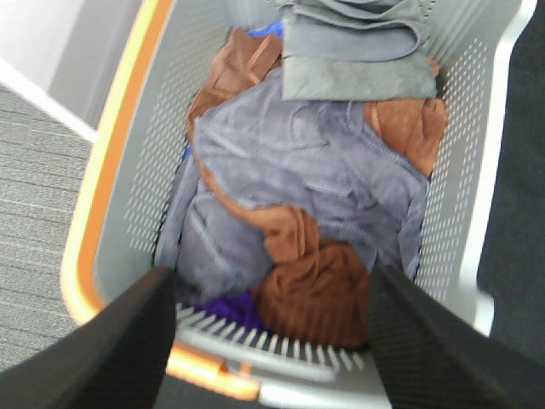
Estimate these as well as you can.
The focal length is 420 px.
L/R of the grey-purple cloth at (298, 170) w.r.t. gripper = right
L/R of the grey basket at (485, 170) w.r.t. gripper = right
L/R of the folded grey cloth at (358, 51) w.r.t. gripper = right
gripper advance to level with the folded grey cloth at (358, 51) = 36 centimeters
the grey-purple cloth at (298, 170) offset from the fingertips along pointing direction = 30 centimeters
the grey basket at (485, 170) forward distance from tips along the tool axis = 18 centimeters
